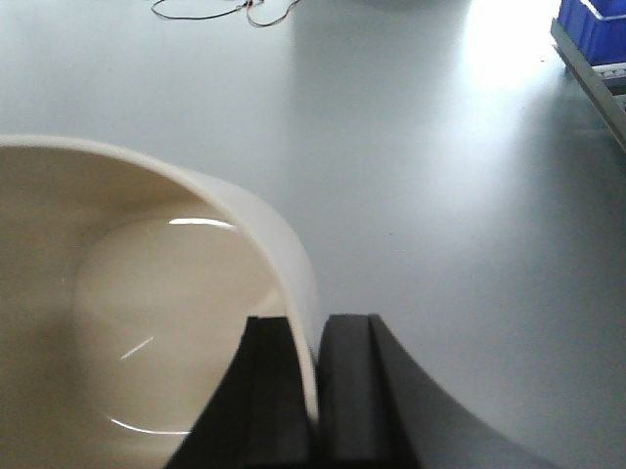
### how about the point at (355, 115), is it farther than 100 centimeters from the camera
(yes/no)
Yes.

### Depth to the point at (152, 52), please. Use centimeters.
217.2 centimeters.

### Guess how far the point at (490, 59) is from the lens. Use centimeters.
202.3 centimeters.

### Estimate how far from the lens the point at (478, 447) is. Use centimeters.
6.7 centimeters.

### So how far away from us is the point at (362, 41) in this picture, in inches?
85.4 inches.

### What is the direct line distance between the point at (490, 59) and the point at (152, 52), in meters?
1.464 meters.

